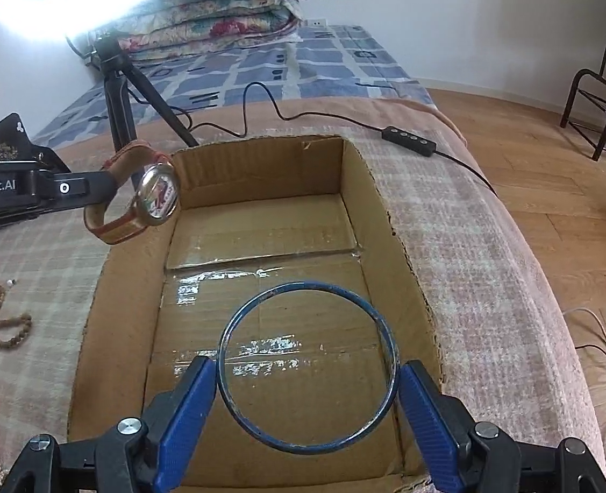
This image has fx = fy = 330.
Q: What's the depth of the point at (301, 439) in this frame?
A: approximately 159 millimeters
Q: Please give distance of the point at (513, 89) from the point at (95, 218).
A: approximately 1966 millimeters
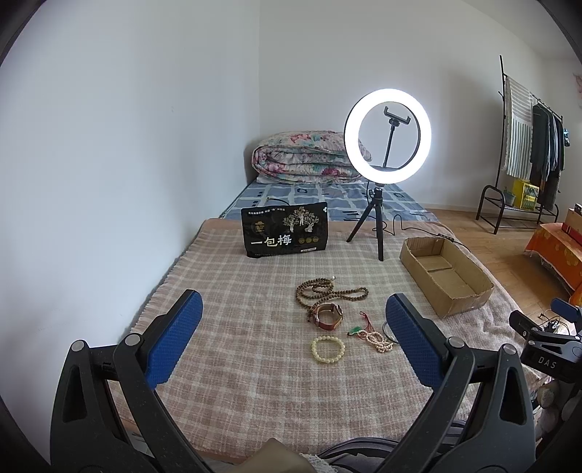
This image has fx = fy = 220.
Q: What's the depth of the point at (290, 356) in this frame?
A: approximately 344 millimeters
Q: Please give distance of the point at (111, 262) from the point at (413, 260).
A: approximately 683 millimeters
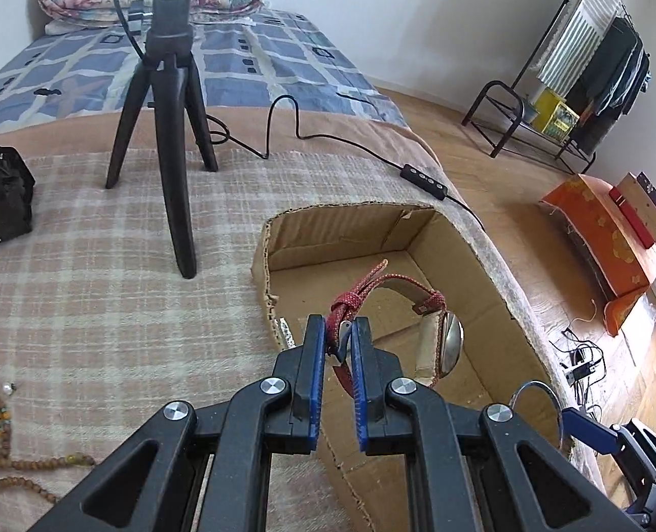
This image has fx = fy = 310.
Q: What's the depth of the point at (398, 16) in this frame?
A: approximately 1188 millimeters
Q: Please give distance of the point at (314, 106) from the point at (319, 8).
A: approximately 1101 millimeters
